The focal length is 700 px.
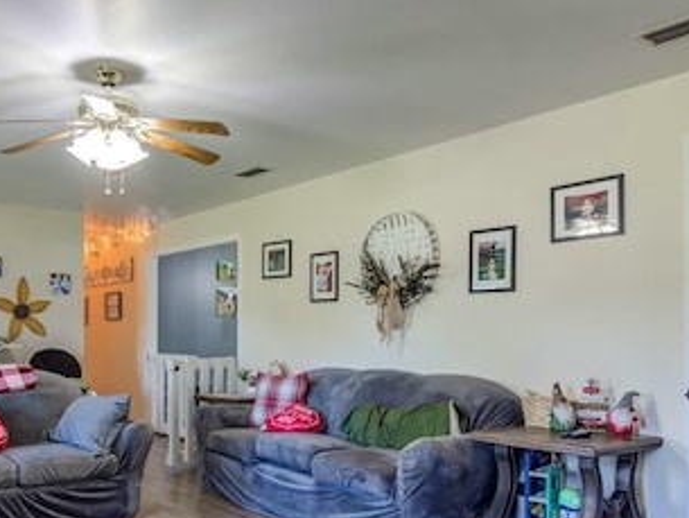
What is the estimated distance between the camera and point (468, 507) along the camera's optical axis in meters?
3.74

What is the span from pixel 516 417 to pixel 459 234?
1.24 metres

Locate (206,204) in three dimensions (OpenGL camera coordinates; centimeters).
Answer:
(-134, 51, -670)

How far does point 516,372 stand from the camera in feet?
14.1

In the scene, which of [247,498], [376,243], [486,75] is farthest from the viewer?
[376,243]

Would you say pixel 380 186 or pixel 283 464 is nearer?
pixel 283 464

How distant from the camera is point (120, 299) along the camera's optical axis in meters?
8.39

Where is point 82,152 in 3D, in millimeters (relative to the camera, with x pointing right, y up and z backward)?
(-1283, 517, -3336)

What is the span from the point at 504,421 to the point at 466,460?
1.42 ft

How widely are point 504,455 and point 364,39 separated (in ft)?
7.14

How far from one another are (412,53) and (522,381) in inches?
79.4

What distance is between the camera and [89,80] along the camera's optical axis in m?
3.41

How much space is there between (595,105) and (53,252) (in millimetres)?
5039

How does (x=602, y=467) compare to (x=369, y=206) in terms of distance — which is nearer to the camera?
(x=602, y=467)

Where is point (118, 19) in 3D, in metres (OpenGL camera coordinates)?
(-0.92, 0.96, -2.83)

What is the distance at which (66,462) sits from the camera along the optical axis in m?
3.67

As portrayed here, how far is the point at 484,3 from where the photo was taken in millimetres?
2927

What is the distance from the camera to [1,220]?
21.0 feet

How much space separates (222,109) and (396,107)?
968 millimetres

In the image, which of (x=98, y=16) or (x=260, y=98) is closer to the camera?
(x=98, y=16)

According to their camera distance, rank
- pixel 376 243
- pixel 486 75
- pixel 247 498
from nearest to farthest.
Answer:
pixel 486 75 → pixel 247 498 → pixel 376 243

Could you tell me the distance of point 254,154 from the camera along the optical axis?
16.3 feet

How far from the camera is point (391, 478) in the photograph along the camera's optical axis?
11.9 feet
